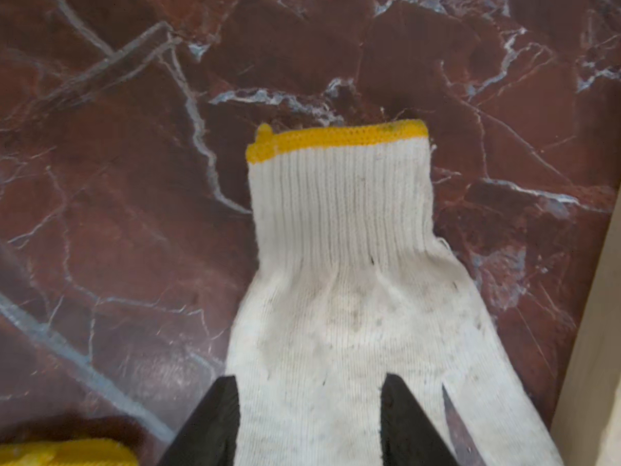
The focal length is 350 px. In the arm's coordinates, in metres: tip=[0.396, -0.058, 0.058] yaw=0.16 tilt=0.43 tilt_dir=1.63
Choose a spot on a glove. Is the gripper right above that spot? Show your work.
Glove: at (362, 304)
Going straight down, the gripper lands at: (302, 328)
Offset right in the picture ≈ 0.024 m
Offset up in the picture ≈ 0.009 m
Picture right, in the arm's axes = (cos(yaw), sin(yaw)) = (cos(0.16), sin(0.16)) = (0.987, 0.159)
Picture up, in the arm's axes = (-sin(yaw), cos(yaw)) = (-0.159, 0.987)
Move = offset right × picture right + offset up × picture up = 0.024 × (0.987, 0.159) + 0.009 × (-0.159, 0.987) = (0.022, 0.013) m
Goal = tip + move = (0.396, -0.058) + (0.022, 0.013) = (0.418, -0.045) m
Distance to move = √(0.022² + 0.013²) = 0.026 m
Lined up (within 0.02 m)? 0.026 ≥ 0.02, so no
